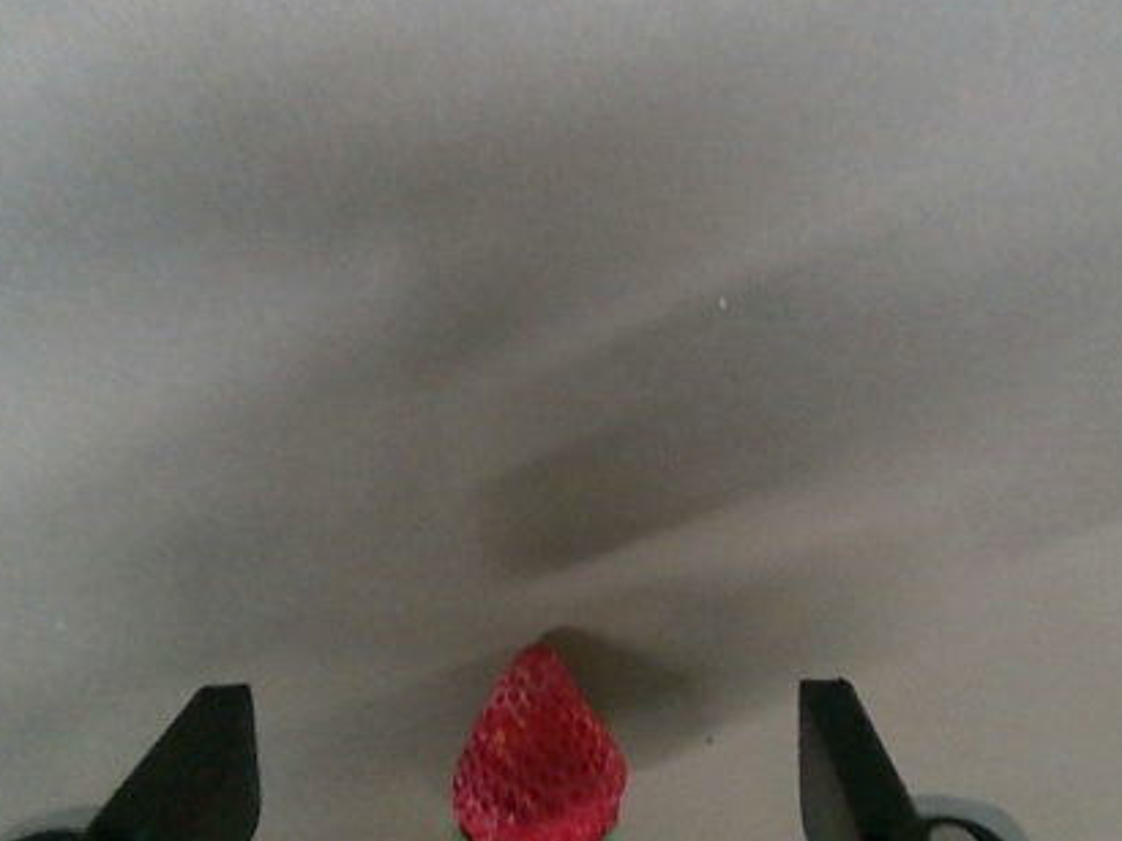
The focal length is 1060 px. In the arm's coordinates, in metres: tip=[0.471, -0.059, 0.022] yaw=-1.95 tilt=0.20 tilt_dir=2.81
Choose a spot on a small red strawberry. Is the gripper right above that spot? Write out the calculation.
Small red strawberry: pixel (541, 779)
Spot straight below the gripper: (536, 598)
Error right in the image ≈ 0.001 m
Error up in the image ≈ -0.026 m
Image right, in the arm's axes = (cos(yaw), sin(yaw)) = (cos(-1.95), sin(-1.95)) = (-0.370, -0.929)
Image up, in the arm's axes = (-sin(yaw), cos(yaw)) = (0.929, -0.370)
Move = error right * image right + error up * image up = 0.001 * (-0.370, -0.929) + (-0.026) * (0.929, -0.370) = (-0.025, 0.009) m
Target = tip + move = (0.471, -0.059) + (-0.025, 0.009) = (0.446, -0.050) m
Distance to move = sqrt((-0.025)^2 + 0.009^2) = 0.027 m
Lined up (within 0.02 m)? 0.027 >= 0.02, so no
